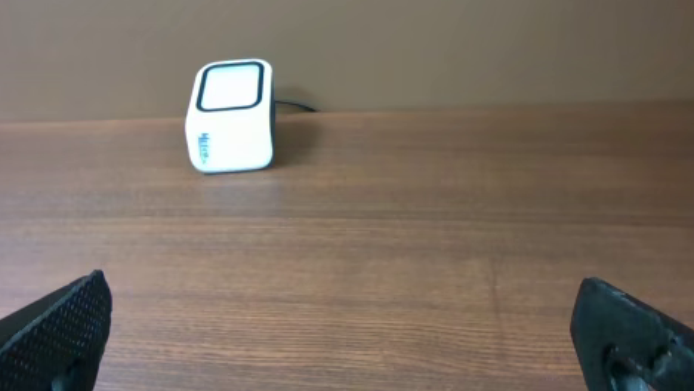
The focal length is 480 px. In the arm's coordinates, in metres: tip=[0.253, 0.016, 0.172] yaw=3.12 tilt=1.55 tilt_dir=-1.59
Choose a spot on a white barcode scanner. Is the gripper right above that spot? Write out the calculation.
White barcode scanner: pixel (230, 117)
Spot straight below the gripper: below the image
Gap right in the image ~ -0.128 m
Gap up in the image ~ 0.385 m
Image right, in the arm's axes = (cos(yaw), sin(yaw)) = (cos(3.12), sin(3.12)) = (-1.000, 0.022)
Image up, in the arm's axes = (-sin(yaw), cos(yaw)) = (-0.022, -1.000)
Move = gap right * image right + gap up * image up = -0.128 * (-1.000, 0.022) + 0.385 * (-0.022, -1.000) = (0.120, -0.388) m
New position = tip + move = (0.253, 0.016) + (0.120, -0.388) = (0.373, -0.372) m
Distance to move = sqrt(0.120**2 + (-0.388)**2) = 0.406 m
Lined up (within 0.02 m)? 0.406 >= 0.02, so no
